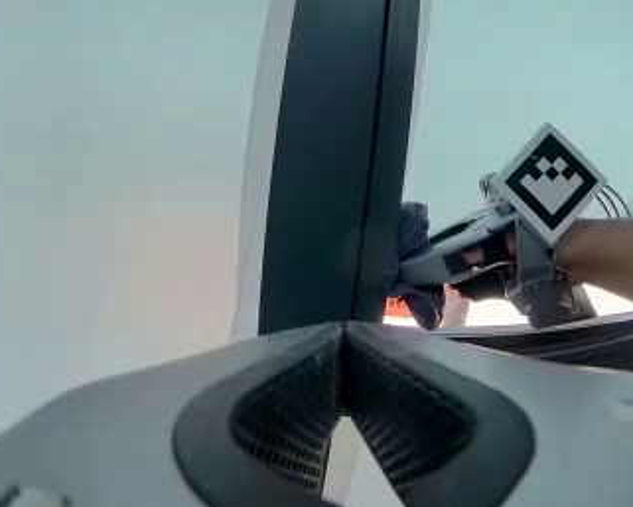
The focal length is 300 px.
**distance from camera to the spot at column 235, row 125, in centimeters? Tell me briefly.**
Close to 38.5 cm.

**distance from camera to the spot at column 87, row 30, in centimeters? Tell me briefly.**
Close to 33.1 cm.

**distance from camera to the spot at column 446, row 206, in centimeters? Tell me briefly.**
Close to 55.6 cm.

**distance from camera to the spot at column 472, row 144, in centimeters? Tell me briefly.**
Close to 48.7 cm.

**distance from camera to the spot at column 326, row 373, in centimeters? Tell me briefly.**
Close to 10.6 cm.

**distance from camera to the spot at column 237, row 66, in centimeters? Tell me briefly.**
Close to 35.2 cm.

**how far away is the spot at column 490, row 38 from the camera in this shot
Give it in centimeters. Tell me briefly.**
Maybe 38.0 cm.

